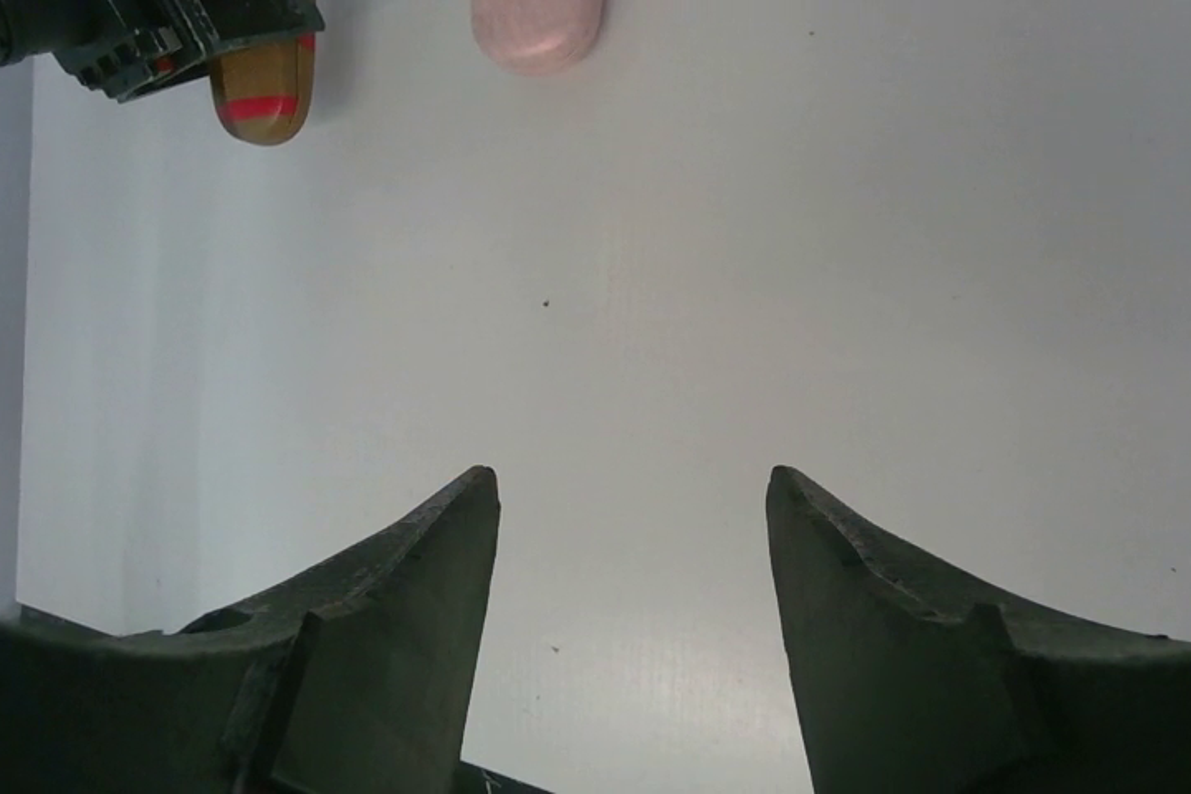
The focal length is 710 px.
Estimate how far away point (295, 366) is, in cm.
43.7
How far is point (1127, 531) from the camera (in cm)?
22.8
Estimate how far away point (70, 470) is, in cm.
57.6
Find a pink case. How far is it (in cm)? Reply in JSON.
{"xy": [533, 33], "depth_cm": 31.4}
